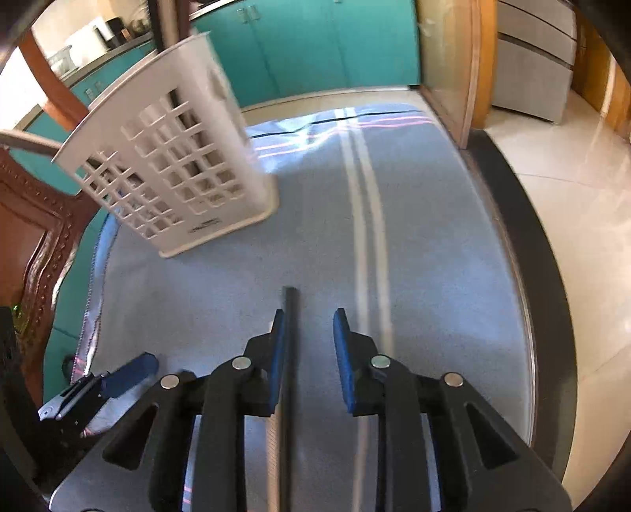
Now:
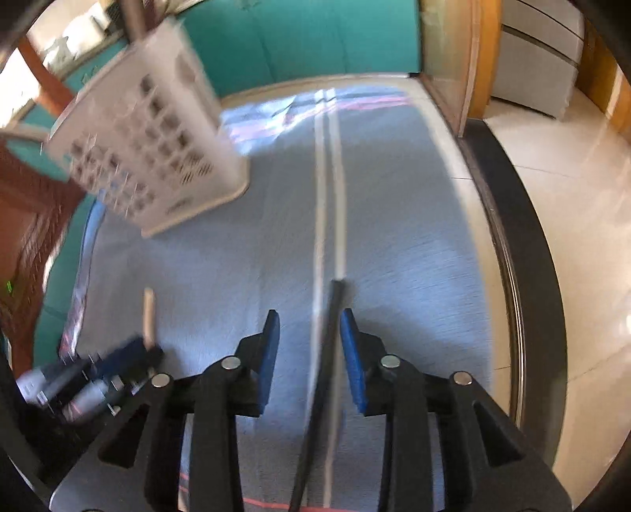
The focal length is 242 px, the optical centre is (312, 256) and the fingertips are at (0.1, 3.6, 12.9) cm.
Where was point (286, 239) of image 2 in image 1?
[325, 259]
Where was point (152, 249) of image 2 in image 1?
[173, 269]
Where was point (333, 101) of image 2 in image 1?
[354, 119]
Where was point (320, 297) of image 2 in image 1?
[364, 314]
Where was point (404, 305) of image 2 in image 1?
[441, 315]
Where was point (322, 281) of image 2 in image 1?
[364, 298]
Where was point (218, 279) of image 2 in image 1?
[252, 300]
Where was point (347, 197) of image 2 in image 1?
[384, 217]
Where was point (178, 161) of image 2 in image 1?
[206, 179]
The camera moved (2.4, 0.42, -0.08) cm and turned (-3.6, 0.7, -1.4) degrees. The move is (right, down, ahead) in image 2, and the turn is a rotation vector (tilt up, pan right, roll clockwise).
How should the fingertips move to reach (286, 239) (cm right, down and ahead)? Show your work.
In image 1: (325, 259)
Lens distortion: small
Corrected for the turn = (325, 259) rotated by (3.6, -0.7, 1.4) degrees = (322, 244)
Shift in x = 322 − 286 = 36 px
Pixels from centre = 322 − 312 = 10 px
Depth = (focal length × move right − pixels from centre × move ahead) ÷ shift = (242 × 2.4 − 10 × (-0.08)) ÷ 36 = (580.8 − (-0.8)) ÷ 36 = 581.6 ÷ 36 = 16.2 cm
Right of the camera = (x − centre x) × depth ÷ focal length = (286 − 312) × 16.2 ÷ 242 = -1.7 cm
Down from the camera = (y − centre y) × depth ÷ focal length = (239 − 256) × 16.2 ÷ 242 = -1.1 cm
Offset = (right, down, depth) − fingertips = (-1.7, -1.1, 16.2) − (0.1, 3.6, 12.9) = (-1.8, -4.7, 3.3) cm
Between the fingers? no
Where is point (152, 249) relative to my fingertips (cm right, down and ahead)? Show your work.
In image 1: (173, 269)
Lens distortion: too large to triangulate
Depth ≈ 19.5 cm
Right of the camera ≈ -15.4 cm
Down from the camera ≈ -0.7 cm
Offset = (right, down, depth) − fingertips = (-15.4, -0.7, 19.5) − (0.1, 3.6, 12.9) = (-15.5, -4.3, 6.6) cm
Between the fingers? no
